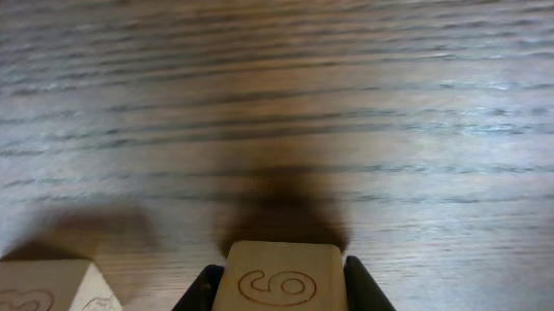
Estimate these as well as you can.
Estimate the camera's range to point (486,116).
2.7 inches.
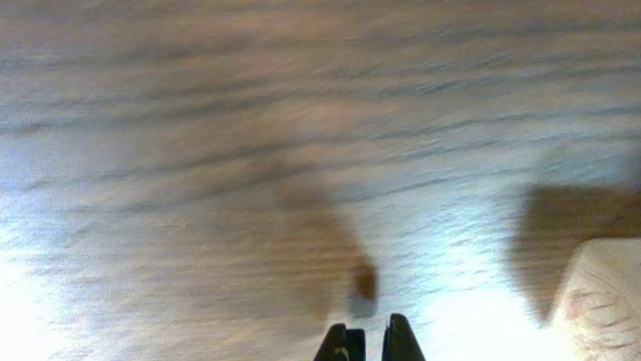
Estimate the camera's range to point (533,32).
3.0 inches.
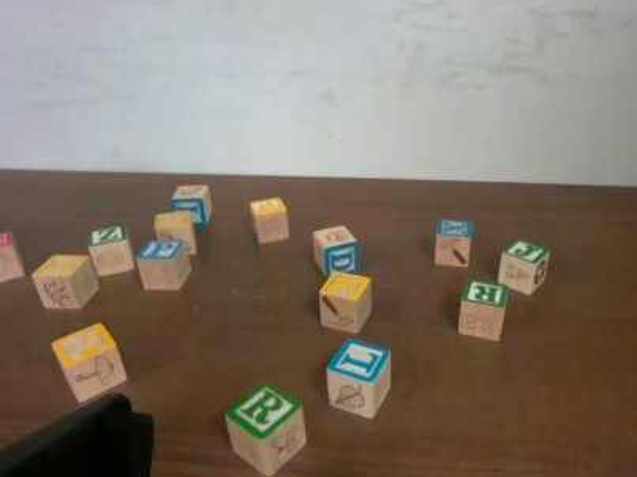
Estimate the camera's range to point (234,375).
13.9 inches.
